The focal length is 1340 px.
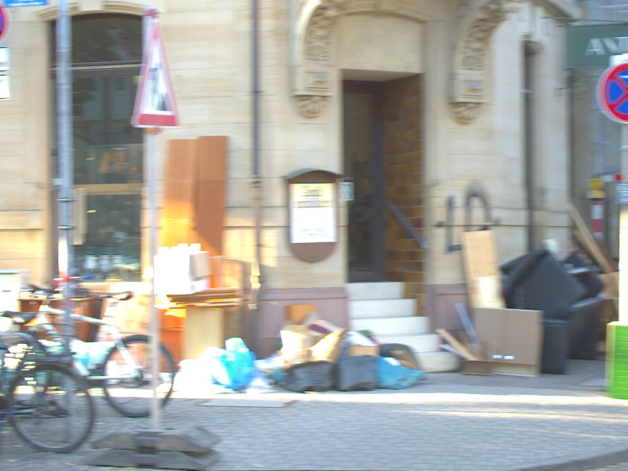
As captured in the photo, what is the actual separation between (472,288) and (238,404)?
3949 mm

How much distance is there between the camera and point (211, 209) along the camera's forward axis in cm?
1399

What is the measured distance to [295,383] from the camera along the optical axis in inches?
517

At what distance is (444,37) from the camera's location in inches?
586

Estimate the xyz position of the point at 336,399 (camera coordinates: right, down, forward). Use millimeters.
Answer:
(203, 1494, 12372)

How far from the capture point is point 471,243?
14994 millimetres

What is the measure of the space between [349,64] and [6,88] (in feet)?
13.0

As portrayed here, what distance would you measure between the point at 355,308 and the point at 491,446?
4.60 m

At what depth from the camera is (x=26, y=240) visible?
575 inches

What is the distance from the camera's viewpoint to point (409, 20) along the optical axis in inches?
583

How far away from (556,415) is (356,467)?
3.16 metres

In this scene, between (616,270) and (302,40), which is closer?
(302,40)

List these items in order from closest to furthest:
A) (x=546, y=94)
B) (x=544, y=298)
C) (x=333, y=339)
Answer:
(x=333, y=339)
(x=544, y=298)
(x=546, y=94)

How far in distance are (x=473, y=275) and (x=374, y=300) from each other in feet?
3.76

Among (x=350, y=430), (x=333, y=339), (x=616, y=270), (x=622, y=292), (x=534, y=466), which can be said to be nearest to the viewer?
(x=534, y=466)

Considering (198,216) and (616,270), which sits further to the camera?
(616,270)

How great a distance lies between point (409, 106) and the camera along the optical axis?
15.4 m

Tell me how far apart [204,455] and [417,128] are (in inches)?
290

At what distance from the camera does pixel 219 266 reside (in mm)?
13757

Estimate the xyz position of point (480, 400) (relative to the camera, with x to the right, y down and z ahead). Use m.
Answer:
(1.52, 1.49, 12.30)

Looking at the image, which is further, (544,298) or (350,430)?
(544,298)

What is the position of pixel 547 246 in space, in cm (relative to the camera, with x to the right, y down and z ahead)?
(304, 14, 1761)

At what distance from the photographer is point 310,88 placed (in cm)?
1390
